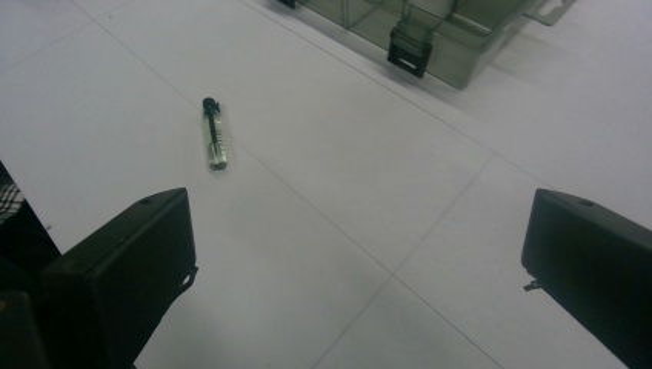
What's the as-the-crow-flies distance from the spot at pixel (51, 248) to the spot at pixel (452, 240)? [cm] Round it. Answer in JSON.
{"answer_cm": 21}
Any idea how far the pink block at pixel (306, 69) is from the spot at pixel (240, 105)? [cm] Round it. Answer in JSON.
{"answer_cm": null}
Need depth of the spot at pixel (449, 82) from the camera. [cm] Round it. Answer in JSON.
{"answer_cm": 21}
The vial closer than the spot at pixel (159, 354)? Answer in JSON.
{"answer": false}
